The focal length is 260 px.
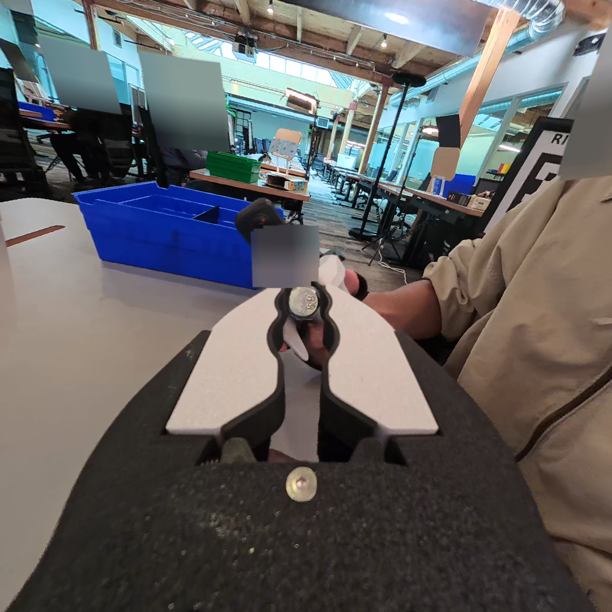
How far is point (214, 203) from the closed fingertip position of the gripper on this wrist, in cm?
50.6

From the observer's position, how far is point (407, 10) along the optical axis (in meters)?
2.99

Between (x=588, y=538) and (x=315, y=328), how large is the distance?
265 mm

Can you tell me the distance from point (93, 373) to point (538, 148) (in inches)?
39.38

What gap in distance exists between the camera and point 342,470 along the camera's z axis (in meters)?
0.05

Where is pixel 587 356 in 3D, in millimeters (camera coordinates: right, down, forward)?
(273, 49, 248)

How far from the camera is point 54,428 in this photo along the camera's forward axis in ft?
0.65

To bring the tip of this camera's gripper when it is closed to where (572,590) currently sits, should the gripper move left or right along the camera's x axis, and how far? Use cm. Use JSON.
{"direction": "right", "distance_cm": 4.3}

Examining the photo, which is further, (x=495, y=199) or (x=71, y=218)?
(x=495, y=199)

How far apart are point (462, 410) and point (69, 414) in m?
0.28

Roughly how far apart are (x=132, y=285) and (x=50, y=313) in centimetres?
9.9

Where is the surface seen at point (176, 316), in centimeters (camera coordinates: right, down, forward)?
(-17.1, 1.4, 33.8)

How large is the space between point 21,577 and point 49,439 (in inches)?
3.25

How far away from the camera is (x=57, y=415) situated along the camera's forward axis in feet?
0.67

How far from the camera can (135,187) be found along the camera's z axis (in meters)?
0.49

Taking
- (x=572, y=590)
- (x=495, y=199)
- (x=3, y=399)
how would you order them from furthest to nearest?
(x=495, y=199), (x=3, y=399), (x=572, y=590)

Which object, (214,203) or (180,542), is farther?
(214,203)

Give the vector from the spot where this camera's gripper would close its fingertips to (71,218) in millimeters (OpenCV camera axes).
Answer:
(-505, -179, 410)

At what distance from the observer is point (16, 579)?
0.436ft

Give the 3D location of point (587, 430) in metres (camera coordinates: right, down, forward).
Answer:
(0.255, 0.113, 0.232)

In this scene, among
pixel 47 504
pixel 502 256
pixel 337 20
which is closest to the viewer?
pixel 47 504

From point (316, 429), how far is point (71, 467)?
18.3 cm

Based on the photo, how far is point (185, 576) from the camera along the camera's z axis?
0.04 m

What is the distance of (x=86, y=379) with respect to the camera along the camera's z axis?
0.777 ft

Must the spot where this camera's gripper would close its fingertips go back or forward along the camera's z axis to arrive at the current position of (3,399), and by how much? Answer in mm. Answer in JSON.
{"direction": "forward", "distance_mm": 64}

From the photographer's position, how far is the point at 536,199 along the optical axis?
341 millimetres

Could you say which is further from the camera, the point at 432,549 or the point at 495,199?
the point at 495,199
